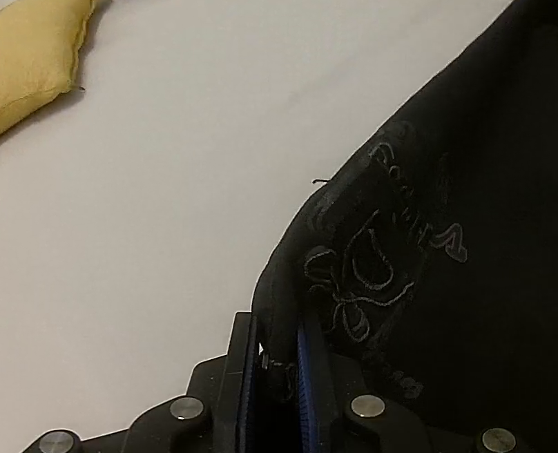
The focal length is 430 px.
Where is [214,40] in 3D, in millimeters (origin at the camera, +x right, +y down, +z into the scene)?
(-70, -202, 430)

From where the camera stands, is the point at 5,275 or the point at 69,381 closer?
the point at 69,381

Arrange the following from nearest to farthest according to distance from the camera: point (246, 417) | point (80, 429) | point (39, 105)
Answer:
point (246, 417), point (80, 429), point (39, 105)

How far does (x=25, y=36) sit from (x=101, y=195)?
0.34 metres

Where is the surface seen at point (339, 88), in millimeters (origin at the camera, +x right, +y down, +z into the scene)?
(47, -106, 316)

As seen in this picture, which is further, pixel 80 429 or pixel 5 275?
pixel 5 275

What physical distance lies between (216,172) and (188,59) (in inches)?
7.34

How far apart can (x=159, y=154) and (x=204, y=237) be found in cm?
10.9

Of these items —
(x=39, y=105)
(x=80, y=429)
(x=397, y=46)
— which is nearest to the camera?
(x=80, y=429)

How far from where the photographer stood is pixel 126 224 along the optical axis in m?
0.32

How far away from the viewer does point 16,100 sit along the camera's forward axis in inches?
17.91

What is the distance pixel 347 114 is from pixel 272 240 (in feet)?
0.36

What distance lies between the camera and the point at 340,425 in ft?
0.23

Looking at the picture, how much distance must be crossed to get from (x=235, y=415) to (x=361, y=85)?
28.3 cm

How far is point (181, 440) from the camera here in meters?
0.07

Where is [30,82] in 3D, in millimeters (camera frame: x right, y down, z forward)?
(-314, -182, 454)

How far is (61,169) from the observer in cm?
40.1

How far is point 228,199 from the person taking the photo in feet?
0.96

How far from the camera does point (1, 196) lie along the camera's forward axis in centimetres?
43.1

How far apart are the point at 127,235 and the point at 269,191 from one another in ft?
0.38

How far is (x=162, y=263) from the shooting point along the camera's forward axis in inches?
11.10

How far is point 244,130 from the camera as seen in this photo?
0.33m

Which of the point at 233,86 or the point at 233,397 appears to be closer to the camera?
the point at 233,397
